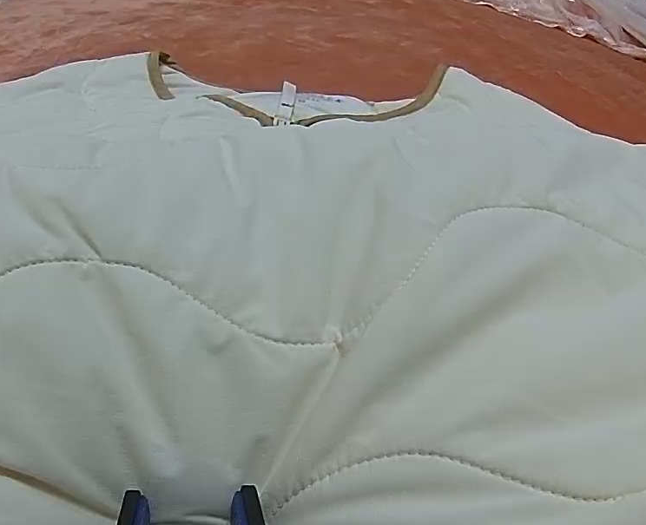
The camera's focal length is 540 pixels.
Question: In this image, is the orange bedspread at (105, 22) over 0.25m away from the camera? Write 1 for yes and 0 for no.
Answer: 1

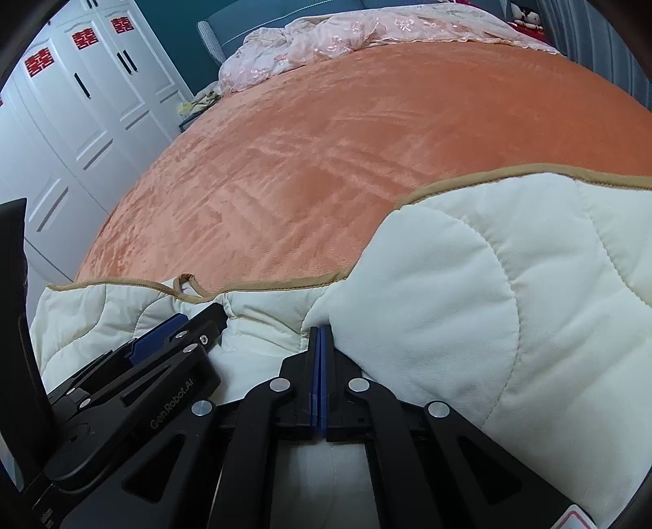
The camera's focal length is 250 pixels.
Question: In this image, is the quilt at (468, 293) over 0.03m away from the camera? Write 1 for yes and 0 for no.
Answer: 1

